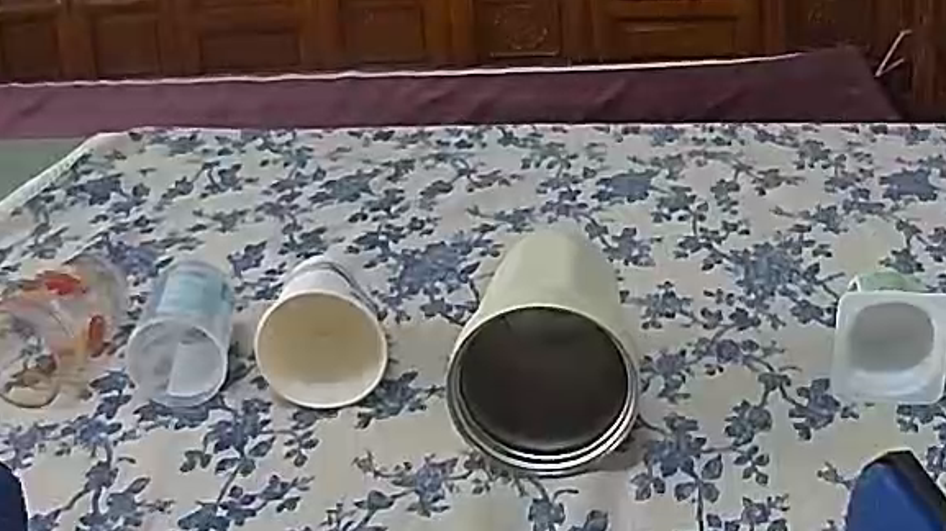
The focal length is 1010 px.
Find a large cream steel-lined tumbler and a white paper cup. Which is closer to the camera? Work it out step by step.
Large cream steel-lined tumbler: pixel (545, 363), depth ≈ 48.3 cm
White paper cup: pixel (323, 335), depth ≈ 54.2 cm
Comparison: 48.3 < 54.2
Closer: large cream steel-lined tumbler
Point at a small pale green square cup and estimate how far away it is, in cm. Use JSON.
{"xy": [889, 335], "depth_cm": 48.8}
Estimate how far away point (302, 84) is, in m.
1.578
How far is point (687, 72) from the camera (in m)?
1.405
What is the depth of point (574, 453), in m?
0.478
